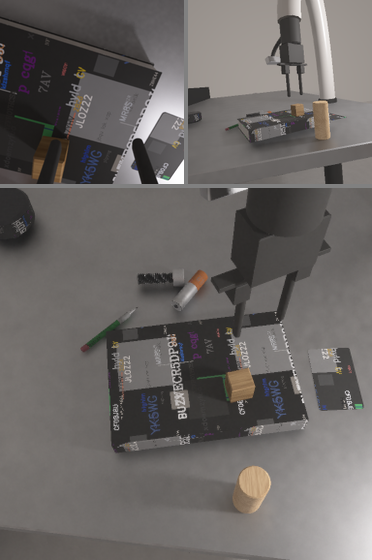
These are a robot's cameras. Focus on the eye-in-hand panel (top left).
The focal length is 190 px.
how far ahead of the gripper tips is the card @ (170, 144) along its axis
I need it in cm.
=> 8 cm
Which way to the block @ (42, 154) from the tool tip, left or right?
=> left
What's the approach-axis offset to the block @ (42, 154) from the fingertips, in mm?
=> 25 mm
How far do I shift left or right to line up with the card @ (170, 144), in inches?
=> 3 in right
